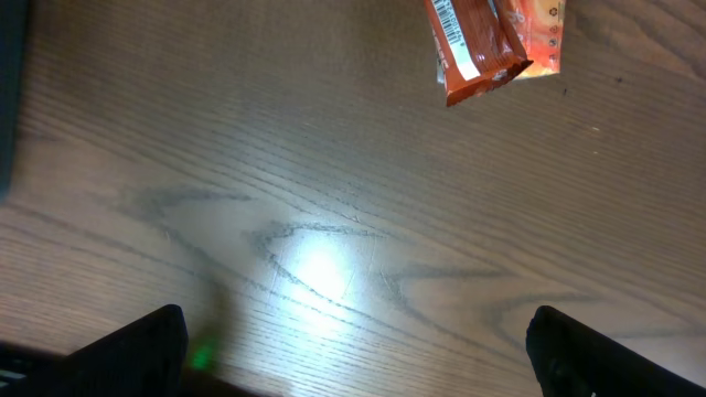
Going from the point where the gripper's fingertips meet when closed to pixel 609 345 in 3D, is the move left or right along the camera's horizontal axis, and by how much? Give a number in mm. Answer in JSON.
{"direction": "right", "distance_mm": 51}

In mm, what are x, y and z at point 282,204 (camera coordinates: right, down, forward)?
(-56, 4, 279)

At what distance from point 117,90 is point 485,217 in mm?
289

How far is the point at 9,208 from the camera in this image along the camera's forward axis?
0.911 ft

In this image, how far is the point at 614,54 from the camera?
247 mm

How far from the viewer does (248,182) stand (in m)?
0.273

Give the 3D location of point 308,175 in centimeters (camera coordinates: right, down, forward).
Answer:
(-3.6, -1.8, 27.2)

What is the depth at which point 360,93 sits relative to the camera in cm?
25.3

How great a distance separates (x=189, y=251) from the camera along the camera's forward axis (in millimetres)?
291

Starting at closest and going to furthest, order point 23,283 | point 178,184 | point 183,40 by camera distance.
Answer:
point 183,40 → point 178,184 → point 23,283

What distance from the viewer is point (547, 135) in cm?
26.4

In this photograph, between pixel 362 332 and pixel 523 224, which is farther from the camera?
pixel 362 332

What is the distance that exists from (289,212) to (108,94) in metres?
0.153

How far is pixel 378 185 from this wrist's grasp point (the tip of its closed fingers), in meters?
0.186

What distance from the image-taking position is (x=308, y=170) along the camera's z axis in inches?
10.66

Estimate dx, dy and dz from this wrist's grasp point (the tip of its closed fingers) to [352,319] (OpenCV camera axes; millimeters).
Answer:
(-2, 71, 217)

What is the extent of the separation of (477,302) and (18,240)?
38.2 cm

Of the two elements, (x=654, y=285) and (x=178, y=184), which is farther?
(x=654, y=285)

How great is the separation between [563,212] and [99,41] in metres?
0.362

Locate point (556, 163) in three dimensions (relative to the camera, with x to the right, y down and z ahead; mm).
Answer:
(153, -27, 270)

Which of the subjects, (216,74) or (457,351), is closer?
(216,74)

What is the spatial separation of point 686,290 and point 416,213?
0.249 metres

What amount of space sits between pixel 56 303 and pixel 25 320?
0.114 ft

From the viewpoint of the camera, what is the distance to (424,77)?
251 millimetres

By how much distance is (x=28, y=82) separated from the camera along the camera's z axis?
249mm

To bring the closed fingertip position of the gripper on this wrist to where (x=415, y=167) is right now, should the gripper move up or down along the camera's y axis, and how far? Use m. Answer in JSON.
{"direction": "up", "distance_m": 0.058}

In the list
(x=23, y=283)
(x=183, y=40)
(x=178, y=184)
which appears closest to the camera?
(x=183, y=40)
